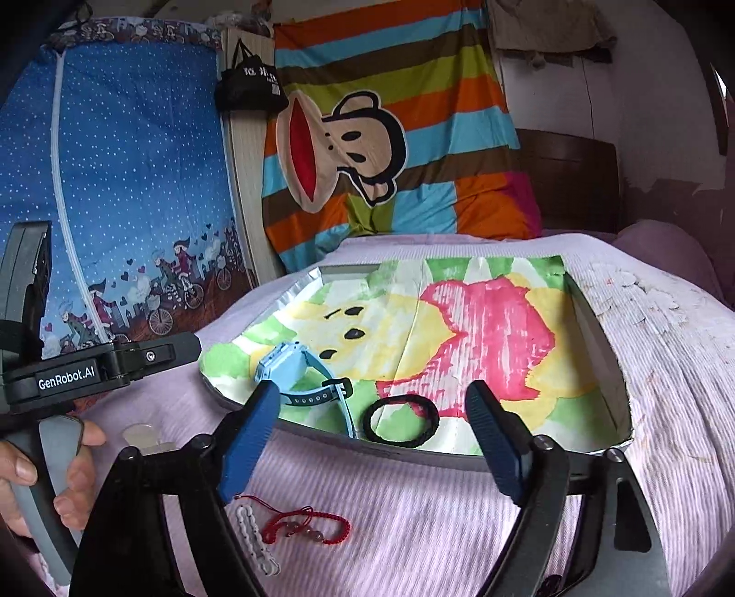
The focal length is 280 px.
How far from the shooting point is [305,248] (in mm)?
1299

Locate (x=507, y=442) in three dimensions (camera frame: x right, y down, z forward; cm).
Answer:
(4.0, 3.9, 6.9)

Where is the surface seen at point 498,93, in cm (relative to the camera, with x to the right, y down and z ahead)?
(66.3, -111.3, 101.7)

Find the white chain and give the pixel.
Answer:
(257, 542)

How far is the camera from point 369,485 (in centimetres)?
15.5

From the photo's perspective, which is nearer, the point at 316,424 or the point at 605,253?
the point at 316,424

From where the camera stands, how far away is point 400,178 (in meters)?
1.234

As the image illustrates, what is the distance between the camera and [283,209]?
128.6 cm

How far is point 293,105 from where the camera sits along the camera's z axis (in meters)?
1.152

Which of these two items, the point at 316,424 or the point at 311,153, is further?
the point at 311,153

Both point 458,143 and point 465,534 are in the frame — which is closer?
point 465,534

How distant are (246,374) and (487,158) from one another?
1.328 meters

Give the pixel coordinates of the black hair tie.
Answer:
(401, 420)

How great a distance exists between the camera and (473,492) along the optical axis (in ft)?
0.449

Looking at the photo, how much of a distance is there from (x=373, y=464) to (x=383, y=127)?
1.485 meters

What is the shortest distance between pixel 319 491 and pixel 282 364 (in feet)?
0.367

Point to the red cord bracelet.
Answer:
(306,528)

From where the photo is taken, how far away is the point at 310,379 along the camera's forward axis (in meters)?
0.255

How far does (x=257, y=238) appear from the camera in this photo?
130.7 centimetres

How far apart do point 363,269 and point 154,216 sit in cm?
81.8
